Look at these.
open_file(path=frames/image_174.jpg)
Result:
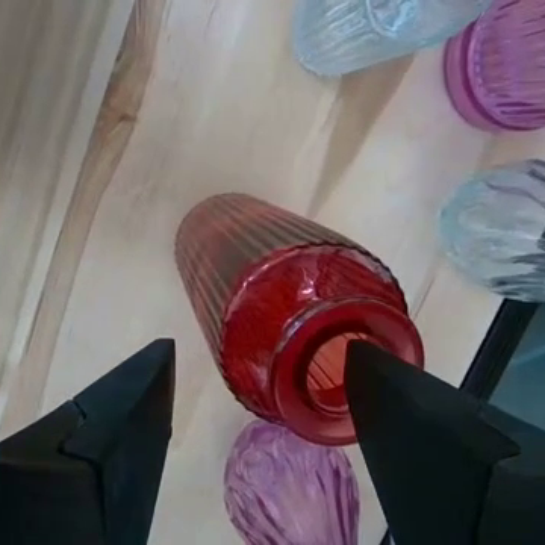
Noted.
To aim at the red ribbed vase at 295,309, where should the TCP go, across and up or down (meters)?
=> 0.007 m to the right, 0.010 m up.
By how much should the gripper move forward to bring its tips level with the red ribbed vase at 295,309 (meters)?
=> 0.007 m.
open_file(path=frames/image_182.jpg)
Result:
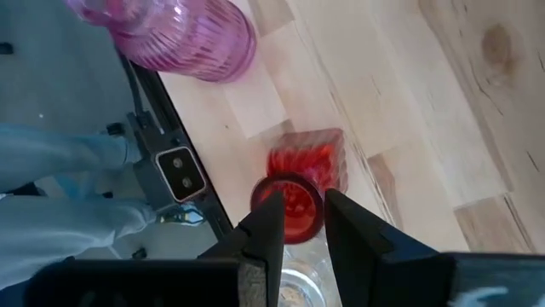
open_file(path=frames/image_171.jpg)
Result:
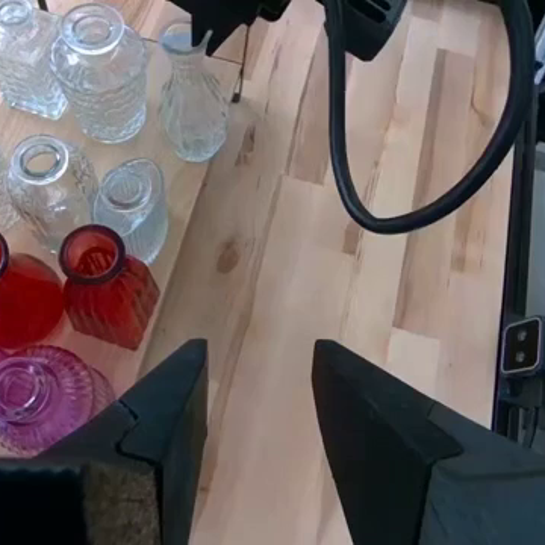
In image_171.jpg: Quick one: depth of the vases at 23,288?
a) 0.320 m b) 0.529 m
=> a
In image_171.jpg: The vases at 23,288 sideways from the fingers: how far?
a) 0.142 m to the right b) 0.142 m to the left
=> b
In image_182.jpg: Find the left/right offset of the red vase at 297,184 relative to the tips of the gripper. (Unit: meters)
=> 0.001 m to the left.
